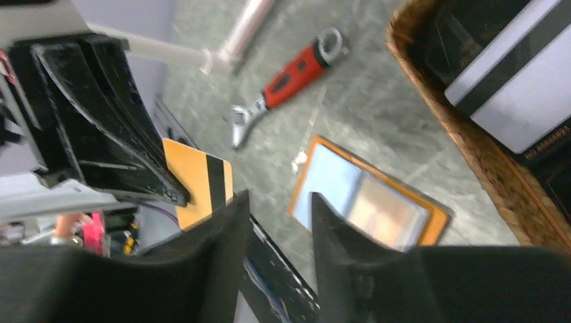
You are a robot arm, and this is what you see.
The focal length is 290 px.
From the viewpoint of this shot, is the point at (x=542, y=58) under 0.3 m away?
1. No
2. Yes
2
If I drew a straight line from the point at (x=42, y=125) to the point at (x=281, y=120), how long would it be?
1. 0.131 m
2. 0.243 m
2
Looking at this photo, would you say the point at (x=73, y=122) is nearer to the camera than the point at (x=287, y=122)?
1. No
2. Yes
2
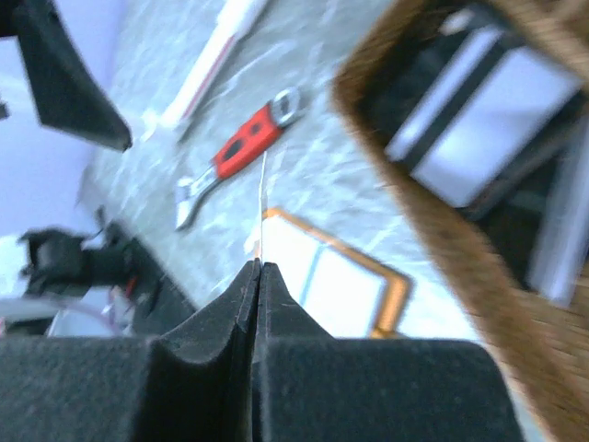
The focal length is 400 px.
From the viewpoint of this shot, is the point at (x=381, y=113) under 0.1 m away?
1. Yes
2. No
2
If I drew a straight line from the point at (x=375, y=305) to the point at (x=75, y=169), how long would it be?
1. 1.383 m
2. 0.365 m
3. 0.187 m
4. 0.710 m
4
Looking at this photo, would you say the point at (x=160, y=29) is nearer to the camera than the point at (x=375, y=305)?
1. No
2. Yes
1
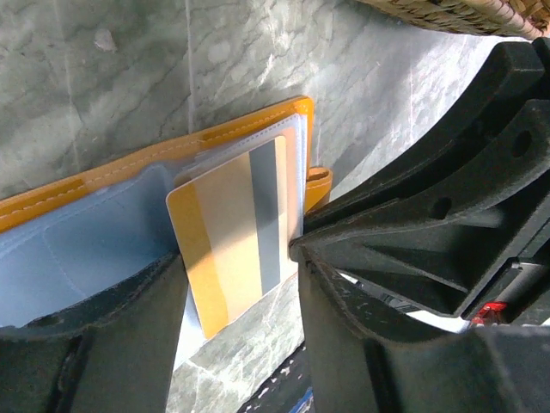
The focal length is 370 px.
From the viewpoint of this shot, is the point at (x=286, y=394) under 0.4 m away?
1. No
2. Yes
2
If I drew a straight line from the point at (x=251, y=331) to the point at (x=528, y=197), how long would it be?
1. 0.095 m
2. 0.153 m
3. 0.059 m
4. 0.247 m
2
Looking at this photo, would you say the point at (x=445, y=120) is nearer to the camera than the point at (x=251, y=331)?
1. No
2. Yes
2
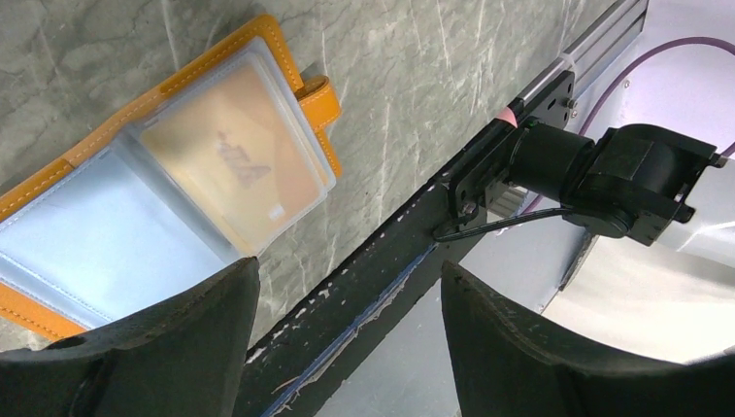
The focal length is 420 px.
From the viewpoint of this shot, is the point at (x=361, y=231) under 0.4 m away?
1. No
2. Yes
2
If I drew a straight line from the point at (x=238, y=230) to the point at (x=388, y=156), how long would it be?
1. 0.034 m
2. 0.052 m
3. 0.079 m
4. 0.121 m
4
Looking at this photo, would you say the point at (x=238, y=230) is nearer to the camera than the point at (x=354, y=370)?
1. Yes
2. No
1
